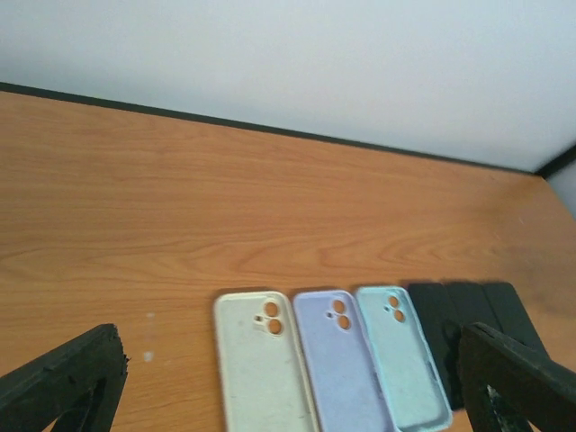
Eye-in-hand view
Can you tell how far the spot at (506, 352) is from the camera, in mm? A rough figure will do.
About 73 millimeters from the camera.
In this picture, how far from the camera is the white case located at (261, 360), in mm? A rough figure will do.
319 millimeters or so.
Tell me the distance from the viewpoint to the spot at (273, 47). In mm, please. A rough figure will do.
It's 426 millimeters away.
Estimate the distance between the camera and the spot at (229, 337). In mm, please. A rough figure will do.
319 millimeters from the camera.
